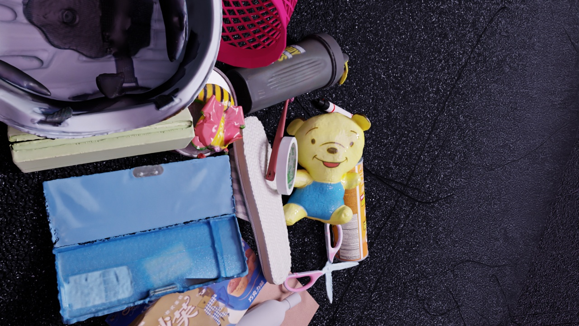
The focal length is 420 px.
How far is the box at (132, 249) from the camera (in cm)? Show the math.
Edge pixels: (53, 253), (238, 224)
True span ≈ 24.2 cm
Span in the image = sqrt((238 - 53)^2 + (253 - 224)^2) = 187 px
Distance = focal length * true span / span in the image = 420 * 24.2 / 187 = 54.4 cm
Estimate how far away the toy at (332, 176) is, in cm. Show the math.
Edge pixels: (332, 112), (332, 225)
True span ≈ 20.7 cm
Span in the image = 225 - 112 = 113 px
Distance = focal length * true span / span in the image = 420 * 20.7 / 113 = 76.9 cm
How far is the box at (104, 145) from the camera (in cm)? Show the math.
Edge pixels: (10, 150), (194, 131)
True span ≈ 20.9 cm
Span in the image = sqrt((194 - 10)^2 + (150 - 131)^2) = 185 px
Distance = focal length * true span / span in the image = 420 * 20.9 / 185 = 47.4 cm
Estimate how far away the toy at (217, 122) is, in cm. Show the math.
Edge pixels: (216, 84), (216, 152)
True span ≈ 9.2 cm
Span in the image = 152 - 84 = 68 px
Distance = focal length * true span / span in the image = 420 * 9.2 / 68 = 56.8 cm
